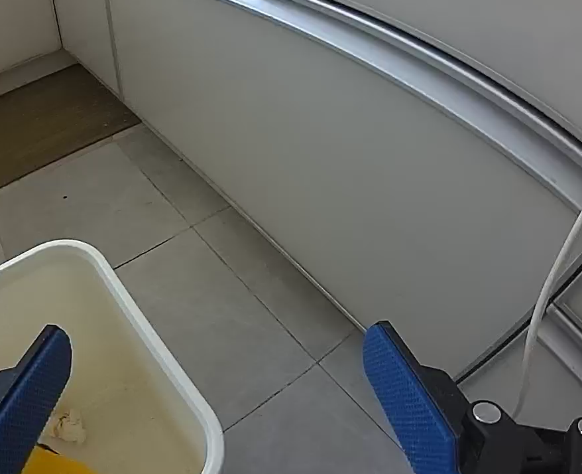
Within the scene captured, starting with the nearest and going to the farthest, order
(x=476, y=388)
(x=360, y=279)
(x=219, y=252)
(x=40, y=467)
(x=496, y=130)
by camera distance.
(x=496, y=130)
(x=40, y=467)
(x=476, y=388)
(x=360, y=279)
(x=219, y=252)

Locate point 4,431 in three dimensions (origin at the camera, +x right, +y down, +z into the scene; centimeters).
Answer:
(-5.5, 4.0, 6.0)

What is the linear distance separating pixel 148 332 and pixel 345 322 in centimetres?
37.5

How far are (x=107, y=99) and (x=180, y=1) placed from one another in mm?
539

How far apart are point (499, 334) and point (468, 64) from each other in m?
0.217

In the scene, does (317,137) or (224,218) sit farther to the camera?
(224,218)

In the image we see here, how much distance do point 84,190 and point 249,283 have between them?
35.4cm

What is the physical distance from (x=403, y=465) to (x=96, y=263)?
443mm

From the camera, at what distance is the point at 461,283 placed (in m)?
0.324

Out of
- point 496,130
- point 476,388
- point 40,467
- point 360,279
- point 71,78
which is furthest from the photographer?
point 71,78

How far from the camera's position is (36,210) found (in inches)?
24.62

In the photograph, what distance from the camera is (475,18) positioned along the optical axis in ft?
0.685

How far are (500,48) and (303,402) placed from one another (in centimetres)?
44.8

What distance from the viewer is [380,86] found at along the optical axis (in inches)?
11.51

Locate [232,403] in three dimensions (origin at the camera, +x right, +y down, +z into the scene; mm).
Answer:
(-68, 211, 484)

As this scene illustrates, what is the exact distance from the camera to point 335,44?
0.977 ft

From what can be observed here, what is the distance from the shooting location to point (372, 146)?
33.0 cm

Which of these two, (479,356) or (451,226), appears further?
(479,356)

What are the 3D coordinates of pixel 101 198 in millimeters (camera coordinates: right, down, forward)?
(-334, -68, 665)

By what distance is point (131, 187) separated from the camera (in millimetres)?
690

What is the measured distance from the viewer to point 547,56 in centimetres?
18.7

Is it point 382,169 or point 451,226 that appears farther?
point 382,169

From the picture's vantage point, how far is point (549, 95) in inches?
7.83
